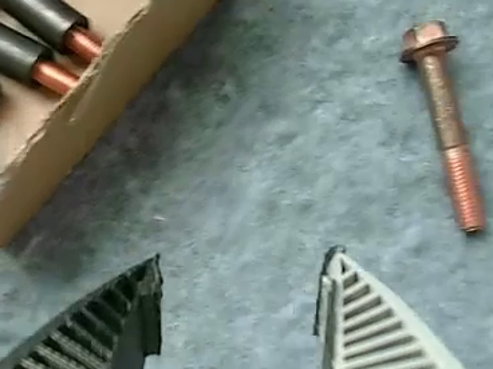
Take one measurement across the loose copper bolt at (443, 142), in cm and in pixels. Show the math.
Actual size ≈ 7.0 cm
Opposite edges: (425, 23), (456, 220)
Size in the image = sqrt((456 - 425)^2 + (220 - 23)^2) = 199 px
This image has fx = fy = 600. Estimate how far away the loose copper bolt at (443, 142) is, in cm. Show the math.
Depth = focal length * actual size / size in the image = 600 * 7.0 / 199 = 21.1 cm
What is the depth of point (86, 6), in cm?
24.9
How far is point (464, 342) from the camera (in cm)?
20.8
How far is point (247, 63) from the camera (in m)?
0.236
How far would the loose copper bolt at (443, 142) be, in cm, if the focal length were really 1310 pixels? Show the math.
Depth = focal length * actual size / size in the image = 1310 * 7.0 / 199 = 46.1 cm
